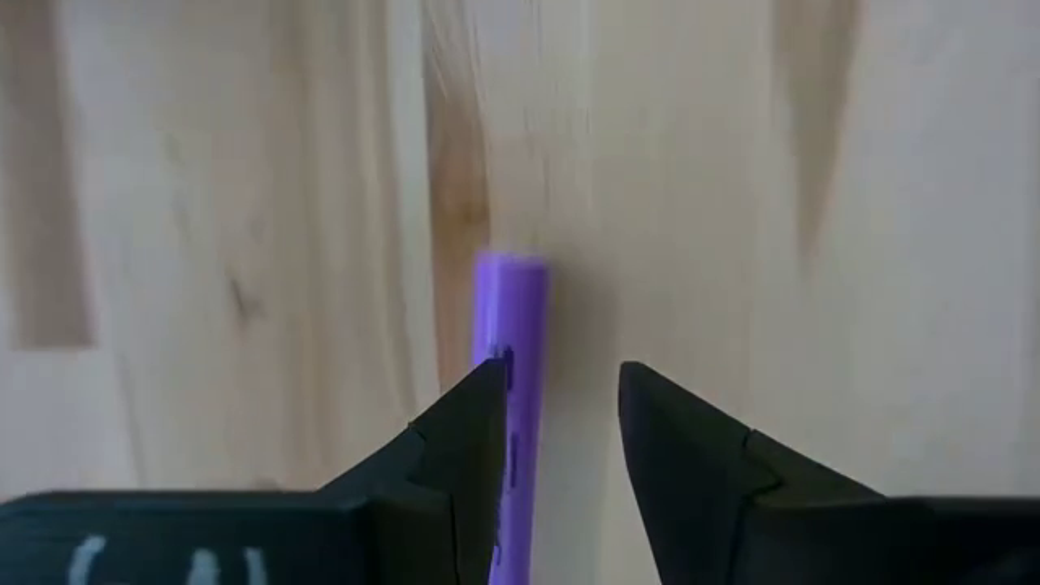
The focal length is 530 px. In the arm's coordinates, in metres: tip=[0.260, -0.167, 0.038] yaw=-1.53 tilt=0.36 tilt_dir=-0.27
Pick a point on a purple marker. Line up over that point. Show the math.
Purple marker: at (511, 275)
Going straight down, the gripper lands at: (549, 369)
Offset right in the image ~ -0.011 m
Offset up in the image ~ 0.025 m
Image right, in the arm's axes = (cos(yaw), sin(yaw)) = (cos(-1.53), sin(-1.53)) = (0.041, -0.999)
Image up, in the arm's axes = (-sin(yaw), cos(yaw)) = (0.999, 0.041)
Move = offset right * image right + offset up * image up = -0.011 * (0.041, -0.999) + 0.025 * (0.999, 0.041) = (0.025, 0.012) m
Goal = tip + move = (0.260, -0.167) + (0.025, 0.012) = (0.285, -0.155) m
Distance to move = sqrt(0.025**2 + 0.012**2) = 0.028 m
Lined up to begin with (within 0.02 m)? 0.028 >= 0.02, so no
